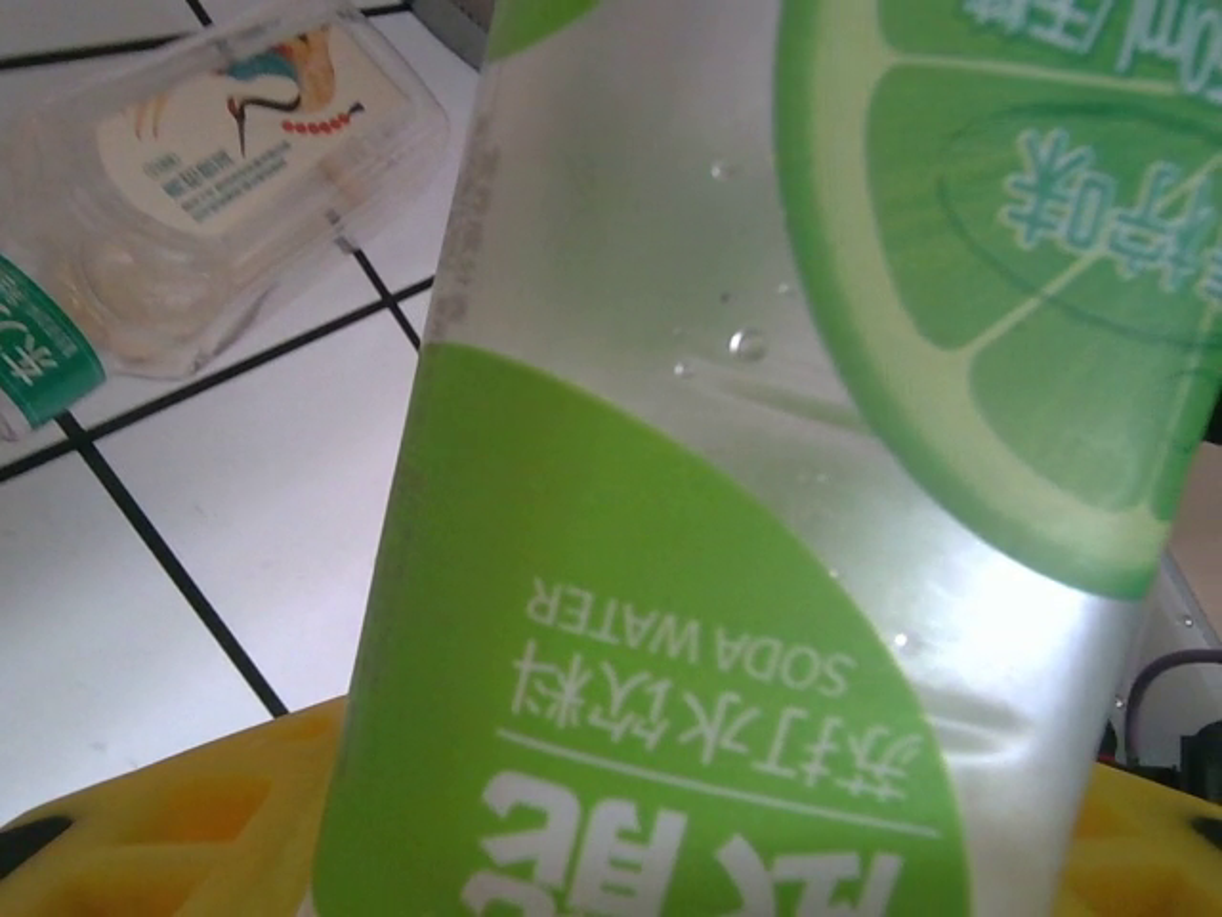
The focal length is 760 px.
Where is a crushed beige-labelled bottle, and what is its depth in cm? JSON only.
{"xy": [176, 190], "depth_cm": 16.5}
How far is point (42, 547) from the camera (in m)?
0.182
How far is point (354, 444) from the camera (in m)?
0.233
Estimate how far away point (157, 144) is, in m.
0.164
